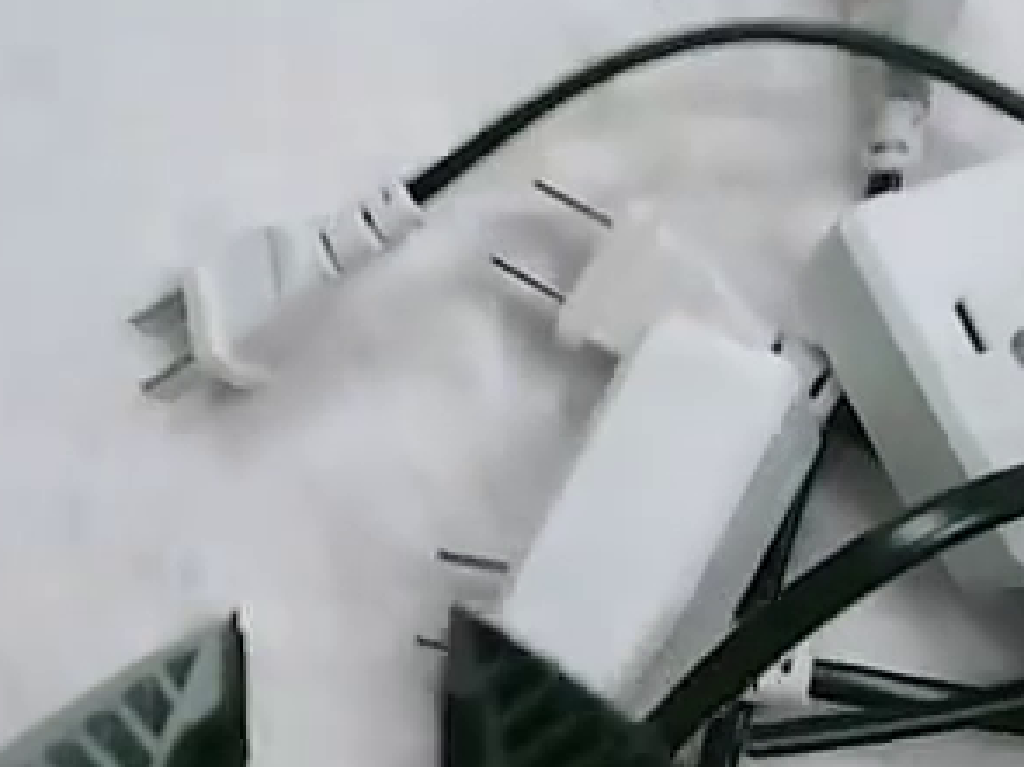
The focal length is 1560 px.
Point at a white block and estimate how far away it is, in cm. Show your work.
Position in the image: (668, 501)
Edges: (573, 462), (754, 559)
Apparent size = sqrt((754 - 573)**2 + (559 - 462)**2) = 205 px
Actual size ~ 2.7 cm
Depth = focal length * actual size / apparent size = 1560 * 2.7 / 205 = 20.5 cm
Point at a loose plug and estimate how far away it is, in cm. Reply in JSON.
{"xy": [255, 286], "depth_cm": 23.7}
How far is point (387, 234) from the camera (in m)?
0.233
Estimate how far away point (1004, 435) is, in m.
0.183
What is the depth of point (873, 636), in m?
0.207
